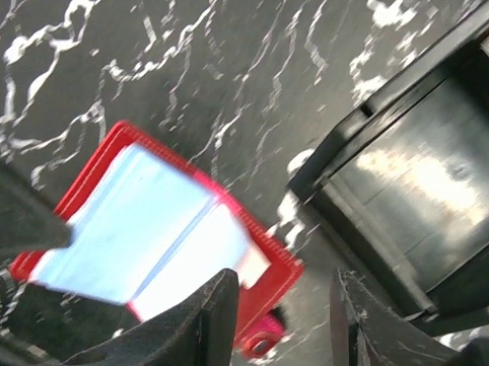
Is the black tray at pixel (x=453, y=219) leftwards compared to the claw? No
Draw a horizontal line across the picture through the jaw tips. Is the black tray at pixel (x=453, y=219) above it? Yes
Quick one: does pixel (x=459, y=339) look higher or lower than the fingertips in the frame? Lower
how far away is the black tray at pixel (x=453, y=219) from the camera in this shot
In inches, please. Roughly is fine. 11
